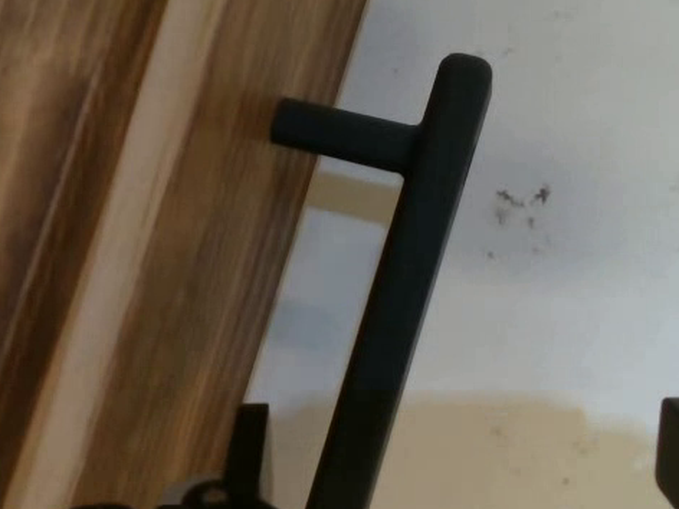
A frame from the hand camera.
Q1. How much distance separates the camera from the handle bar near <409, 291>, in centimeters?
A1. 23.5

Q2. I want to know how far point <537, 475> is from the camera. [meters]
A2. 0.284

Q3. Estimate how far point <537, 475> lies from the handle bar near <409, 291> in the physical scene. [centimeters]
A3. 9.0

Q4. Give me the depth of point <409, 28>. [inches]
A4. 12.7

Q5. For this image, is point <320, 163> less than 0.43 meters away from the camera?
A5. Yes

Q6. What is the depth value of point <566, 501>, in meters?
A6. 0.281

